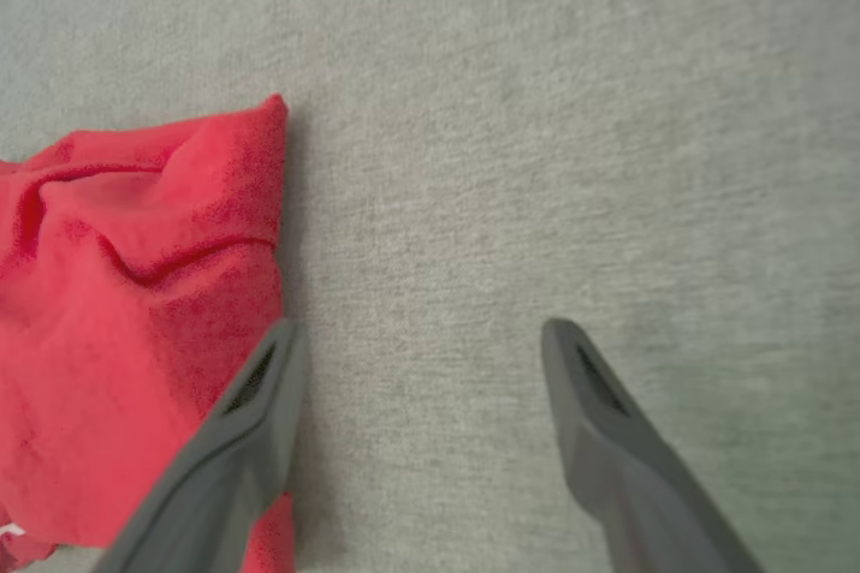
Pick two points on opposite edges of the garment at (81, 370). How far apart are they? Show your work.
Physical size ≈ 14.9 cm
Edges: (77, 543), (87, 132)
Apparent size = √((87 - 77)² + (543 - 132)²) = 411 px
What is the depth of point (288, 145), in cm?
18.5
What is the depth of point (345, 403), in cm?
16.5
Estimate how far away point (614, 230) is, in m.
0.13
